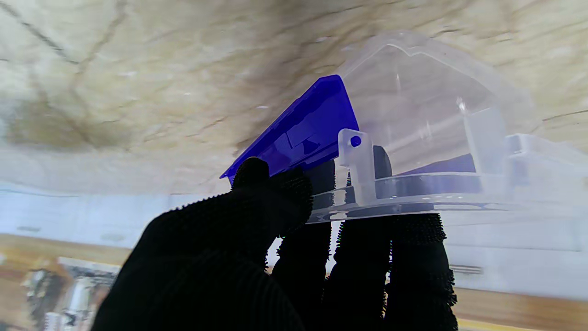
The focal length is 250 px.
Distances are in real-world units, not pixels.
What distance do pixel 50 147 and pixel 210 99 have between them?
335mm

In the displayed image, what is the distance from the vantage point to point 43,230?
692 millimetres

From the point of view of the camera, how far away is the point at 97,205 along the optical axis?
0.66m

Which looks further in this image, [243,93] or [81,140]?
[81,140]

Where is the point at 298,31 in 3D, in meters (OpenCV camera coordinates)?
(0.005, -0.070, 0.122)

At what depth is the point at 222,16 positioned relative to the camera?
121 mm

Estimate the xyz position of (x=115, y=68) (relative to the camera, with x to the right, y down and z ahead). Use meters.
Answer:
(-0.116, -0.071, 0.168)

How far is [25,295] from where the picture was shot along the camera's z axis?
2.049ft

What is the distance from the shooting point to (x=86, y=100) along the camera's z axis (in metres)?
0.21

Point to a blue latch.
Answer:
[313, 128]

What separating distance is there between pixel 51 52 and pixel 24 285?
804 millimetres

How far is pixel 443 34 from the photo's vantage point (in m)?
0.11

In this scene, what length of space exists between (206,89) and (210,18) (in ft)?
0.20

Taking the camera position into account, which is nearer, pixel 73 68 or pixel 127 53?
pixel 127 53

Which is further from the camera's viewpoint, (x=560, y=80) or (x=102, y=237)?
(x=102, y=237)

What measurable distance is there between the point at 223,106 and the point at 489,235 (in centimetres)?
33.7

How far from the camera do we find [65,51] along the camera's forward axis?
0.517 feet

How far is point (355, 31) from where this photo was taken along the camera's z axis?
119 mm
